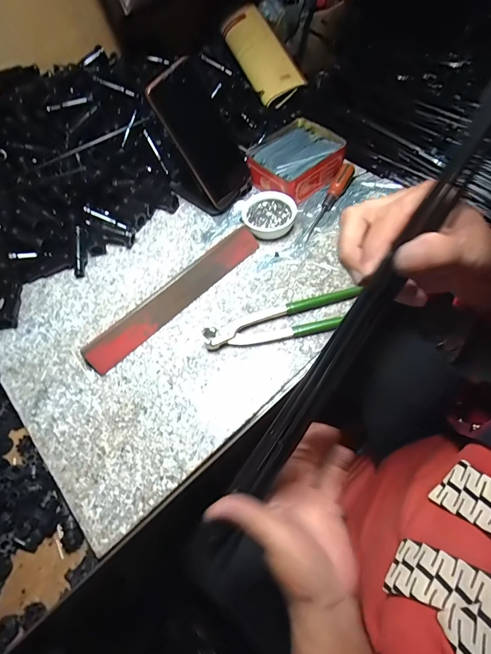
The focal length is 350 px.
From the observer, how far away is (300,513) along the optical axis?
11.72 inches

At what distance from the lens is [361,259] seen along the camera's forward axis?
21.4 centimetres

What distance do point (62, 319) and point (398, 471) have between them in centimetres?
45.7

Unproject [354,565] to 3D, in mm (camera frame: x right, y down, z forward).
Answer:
(85, 188, 275)

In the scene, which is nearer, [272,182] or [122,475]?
[122,475]

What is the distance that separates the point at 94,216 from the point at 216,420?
13.58 inches

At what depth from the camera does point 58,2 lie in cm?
55.1

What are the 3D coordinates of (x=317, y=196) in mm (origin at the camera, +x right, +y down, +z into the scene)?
(106, -194, 518)

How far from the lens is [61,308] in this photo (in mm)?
465

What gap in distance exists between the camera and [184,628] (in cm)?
77.7

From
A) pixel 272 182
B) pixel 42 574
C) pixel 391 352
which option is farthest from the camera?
pixel 272 182

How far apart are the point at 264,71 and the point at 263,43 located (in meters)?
0.04

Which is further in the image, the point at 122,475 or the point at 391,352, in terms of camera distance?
the point at 391,352

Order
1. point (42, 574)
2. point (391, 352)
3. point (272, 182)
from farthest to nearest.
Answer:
point (272, 182)
point (391, 352)
point (42, 574)

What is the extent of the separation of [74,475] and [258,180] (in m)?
0.46

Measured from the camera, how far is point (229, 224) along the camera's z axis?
51.0 cm

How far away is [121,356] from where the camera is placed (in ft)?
1.36

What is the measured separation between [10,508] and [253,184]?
0.52 metres

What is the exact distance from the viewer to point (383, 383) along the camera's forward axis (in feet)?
1.55

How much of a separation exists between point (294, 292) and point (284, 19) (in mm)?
576

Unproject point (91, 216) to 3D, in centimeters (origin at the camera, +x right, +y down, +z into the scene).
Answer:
(-22.1, -15.8, 50.0)

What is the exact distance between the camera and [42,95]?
1.675 ft

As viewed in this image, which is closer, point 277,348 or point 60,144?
point 277,348
